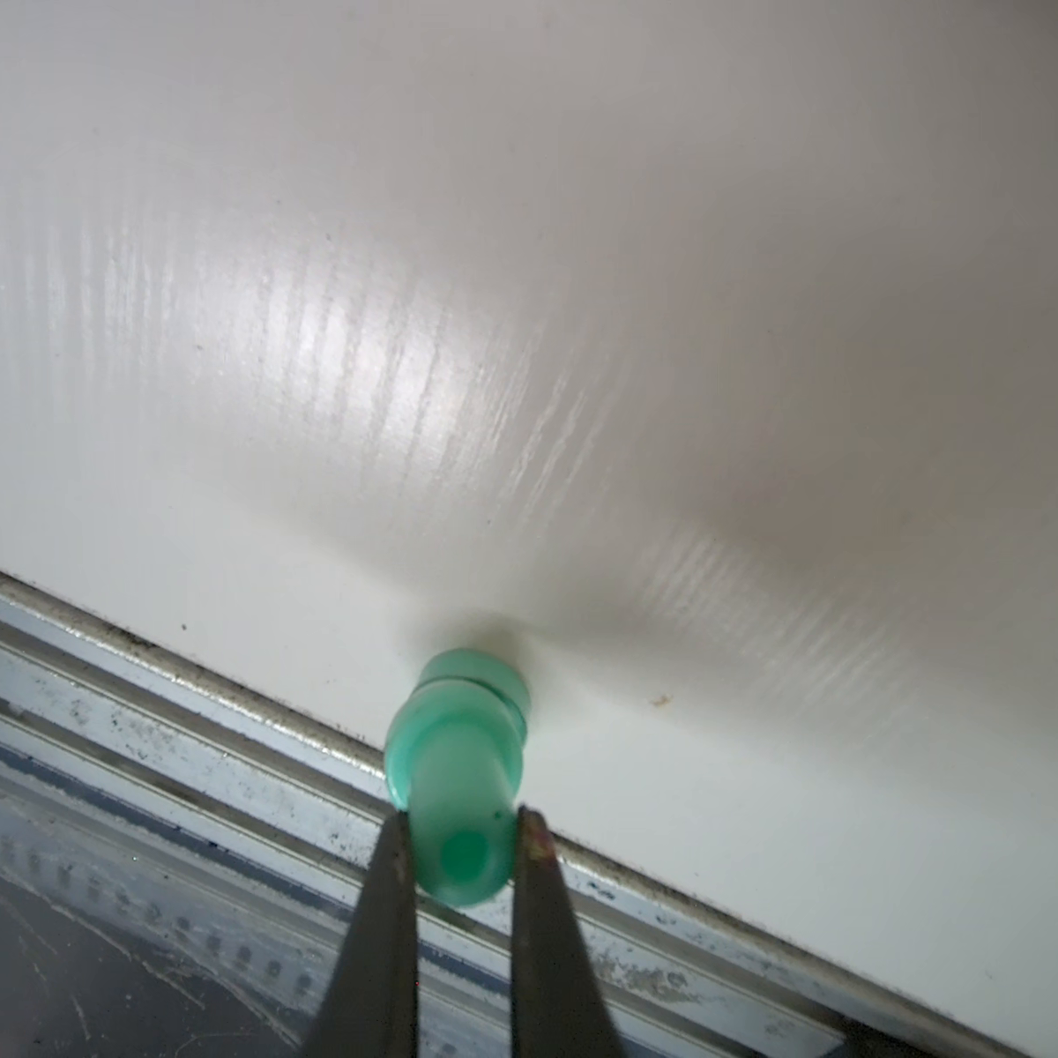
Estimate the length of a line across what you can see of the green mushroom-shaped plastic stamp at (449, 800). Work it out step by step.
Real size ≈ 4.4 cm
Edges: (439, 899), (465, 649)
Apparent size = √((465 - 439)² + (899 - 649)²) = 251 px
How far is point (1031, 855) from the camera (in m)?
0.12
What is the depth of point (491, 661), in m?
0.13
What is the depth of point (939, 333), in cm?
8.7
